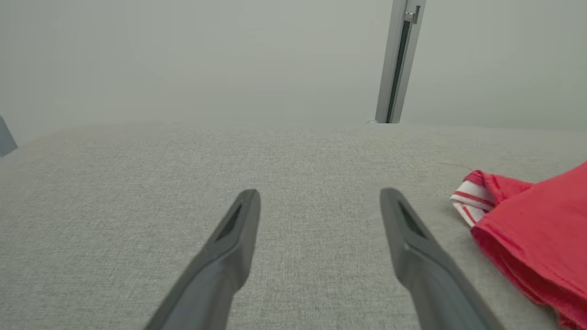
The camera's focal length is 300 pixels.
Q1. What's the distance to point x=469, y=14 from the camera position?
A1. around 598 mm

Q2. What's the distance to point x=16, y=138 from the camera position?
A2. around 837 mm

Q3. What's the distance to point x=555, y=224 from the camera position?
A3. around 194 mm

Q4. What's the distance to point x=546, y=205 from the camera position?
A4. around 210 mm

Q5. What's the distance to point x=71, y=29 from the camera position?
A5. around 691 mm

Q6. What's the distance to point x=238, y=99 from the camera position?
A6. around 746 mm

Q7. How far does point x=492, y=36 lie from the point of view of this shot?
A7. around 613 mm

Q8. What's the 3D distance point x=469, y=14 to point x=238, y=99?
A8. around 541 mm

